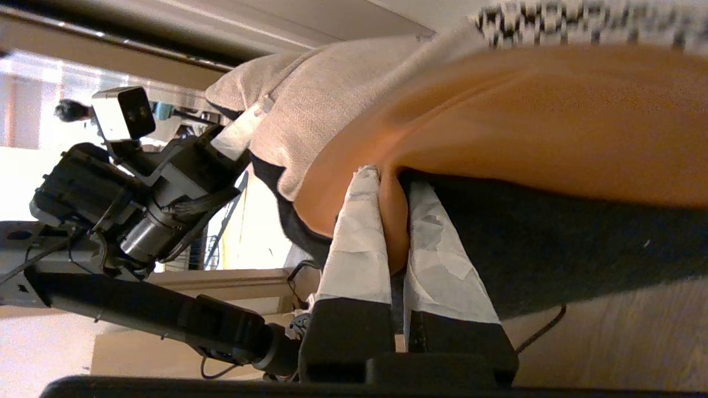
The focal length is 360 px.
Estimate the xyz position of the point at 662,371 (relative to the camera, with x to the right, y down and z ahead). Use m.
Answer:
(0.530, 0.295, 0.610)

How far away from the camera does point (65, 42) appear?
0.545 metres

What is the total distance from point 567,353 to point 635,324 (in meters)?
0.139

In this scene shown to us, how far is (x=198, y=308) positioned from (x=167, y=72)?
15.99 inches

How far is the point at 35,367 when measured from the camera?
1.238 metres

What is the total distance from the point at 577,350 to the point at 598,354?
3.7 centimetres

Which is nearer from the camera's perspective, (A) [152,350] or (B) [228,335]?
(B) [228,335]

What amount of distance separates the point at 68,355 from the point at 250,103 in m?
1.507

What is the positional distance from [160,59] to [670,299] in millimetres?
974

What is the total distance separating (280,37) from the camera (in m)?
0.661

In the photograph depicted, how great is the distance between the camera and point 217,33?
2.106 ft

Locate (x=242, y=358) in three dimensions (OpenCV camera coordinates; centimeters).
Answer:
(-18.7, 26.2, 58.9)

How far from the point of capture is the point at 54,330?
1256mm

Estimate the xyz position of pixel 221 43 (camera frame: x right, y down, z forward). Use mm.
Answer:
(-253, -296, 670)

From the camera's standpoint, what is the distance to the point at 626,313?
25.84 inches

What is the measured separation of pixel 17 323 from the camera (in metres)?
1.195

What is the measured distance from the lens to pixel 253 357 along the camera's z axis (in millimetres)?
599

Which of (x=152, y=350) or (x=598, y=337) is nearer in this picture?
(x=598, y=337)

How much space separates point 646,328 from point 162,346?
1530 mm

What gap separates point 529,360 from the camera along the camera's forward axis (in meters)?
0.760

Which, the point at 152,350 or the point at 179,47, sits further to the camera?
the point at 152,350
